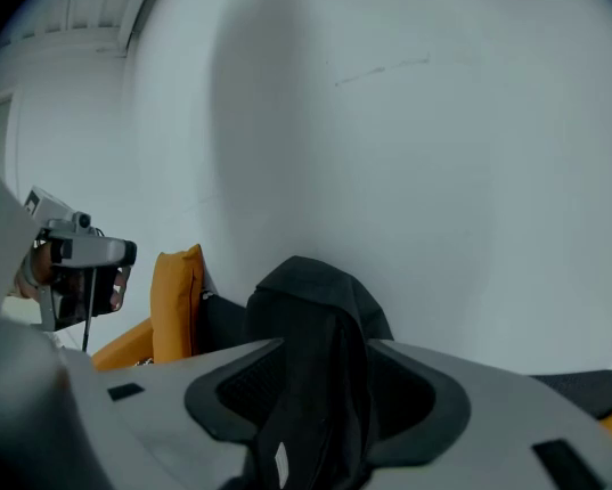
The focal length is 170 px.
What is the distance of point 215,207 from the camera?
1.201 feet

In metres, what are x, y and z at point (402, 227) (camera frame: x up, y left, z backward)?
(0.020, -0.103, -0.167)

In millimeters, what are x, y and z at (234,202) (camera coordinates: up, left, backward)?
(82, 139, -321)

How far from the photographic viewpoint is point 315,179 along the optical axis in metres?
0.205

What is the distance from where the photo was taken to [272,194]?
25.5cm

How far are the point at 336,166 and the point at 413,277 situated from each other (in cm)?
15.6

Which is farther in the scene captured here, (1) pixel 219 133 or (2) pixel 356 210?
(1) pixel 219 133

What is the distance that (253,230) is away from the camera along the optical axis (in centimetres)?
31.4

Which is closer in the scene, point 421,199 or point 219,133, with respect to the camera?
point 421,199

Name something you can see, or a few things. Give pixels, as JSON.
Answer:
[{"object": "small white label", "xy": [279, 465]}]

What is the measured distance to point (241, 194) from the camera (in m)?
0.301

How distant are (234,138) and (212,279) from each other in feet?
1.322

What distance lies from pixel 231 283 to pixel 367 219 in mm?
385

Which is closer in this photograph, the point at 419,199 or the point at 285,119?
the point at 419,199

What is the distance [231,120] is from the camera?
25.5 centimetres

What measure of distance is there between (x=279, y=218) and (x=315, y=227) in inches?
2.55

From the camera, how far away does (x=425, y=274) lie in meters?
0.166

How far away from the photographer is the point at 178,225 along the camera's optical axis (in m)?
0.515
